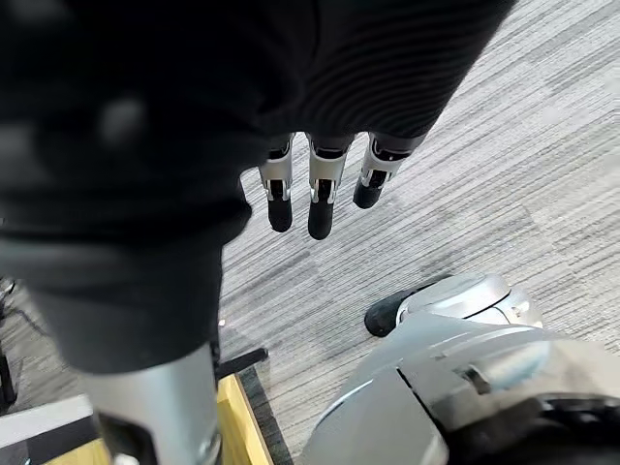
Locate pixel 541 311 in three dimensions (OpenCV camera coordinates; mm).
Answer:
(381, 106, 459)

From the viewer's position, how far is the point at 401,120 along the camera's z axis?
7.9cm

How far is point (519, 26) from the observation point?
1.690 feet

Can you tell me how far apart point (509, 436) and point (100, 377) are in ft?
0.335

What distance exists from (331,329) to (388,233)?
0.704ft

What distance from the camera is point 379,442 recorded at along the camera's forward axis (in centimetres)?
9.5

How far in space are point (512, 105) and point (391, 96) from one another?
59.8cm

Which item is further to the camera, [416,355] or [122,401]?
[416,355]

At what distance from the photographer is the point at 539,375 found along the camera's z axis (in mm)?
93

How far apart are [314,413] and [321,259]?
0.969 ft

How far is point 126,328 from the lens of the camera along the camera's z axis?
2.03 inches

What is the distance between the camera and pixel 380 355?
175 millimetres

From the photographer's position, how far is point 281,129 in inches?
2.73

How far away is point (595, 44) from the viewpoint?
473 millimetres

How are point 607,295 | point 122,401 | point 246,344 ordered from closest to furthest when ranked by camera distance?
point 122,401, point 607,295, point 246,344

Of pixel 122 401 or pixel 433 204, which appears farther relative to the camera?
pixel 433 204

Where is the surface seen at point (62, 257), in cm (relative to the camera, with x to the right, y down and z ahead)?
(-3.5, 0.2, 4.3)

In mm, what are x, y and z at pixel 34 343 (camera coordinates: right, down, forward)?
(-771, 286, 832)

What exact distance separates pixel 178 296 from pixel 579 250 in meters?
0.609

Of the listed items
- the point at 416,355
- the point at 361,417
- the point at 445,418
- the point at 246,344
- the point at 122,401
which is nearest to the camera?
the point at 122,401

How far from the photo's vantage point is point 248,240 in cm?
64.6

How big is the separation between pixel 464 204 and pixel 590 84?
281 mm

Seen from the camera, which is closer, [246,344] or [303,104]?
[303,104]
